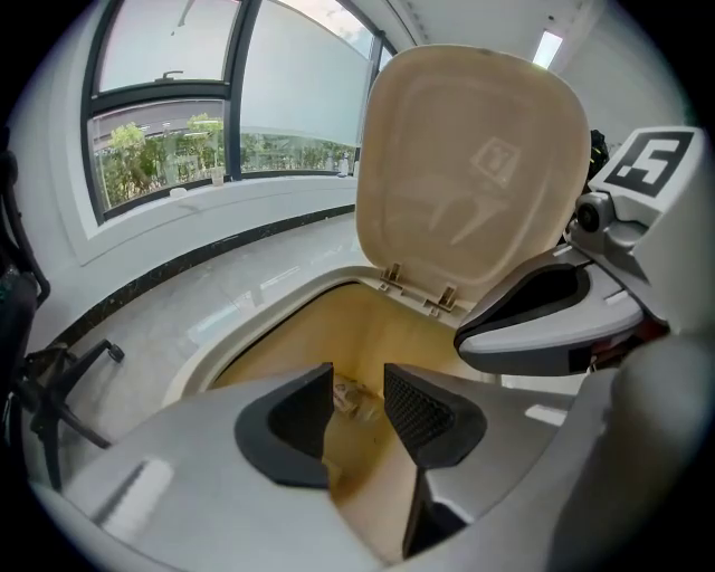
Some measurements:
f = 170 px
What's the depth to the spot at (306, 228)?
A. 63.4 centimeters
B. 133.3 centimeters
B.
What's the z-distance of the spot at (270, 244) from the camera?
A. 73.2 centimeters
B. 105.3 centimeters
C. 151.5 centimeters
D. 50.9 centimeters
B.
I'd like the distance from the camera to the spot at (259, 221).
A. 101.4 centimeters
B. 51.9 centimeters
A.
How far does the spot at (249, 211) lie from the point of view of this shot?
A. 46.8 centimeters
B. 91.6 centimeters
B.
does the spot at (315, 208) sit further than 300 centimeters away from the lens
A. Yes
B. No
B.
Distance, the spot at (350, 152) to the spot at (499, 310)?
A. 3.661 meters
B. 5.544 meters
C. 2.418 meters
C.
